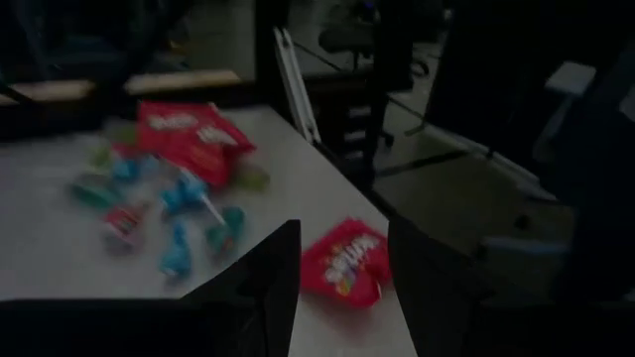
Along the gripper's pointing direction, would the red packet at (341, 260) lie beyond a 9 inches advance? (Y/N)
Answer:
N.
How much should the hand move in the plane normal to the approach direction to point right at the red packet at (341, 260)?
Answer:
0.2 inches to the right and 2.8 inches down.
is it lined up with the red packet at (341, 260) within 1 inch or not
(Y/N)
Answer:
N.
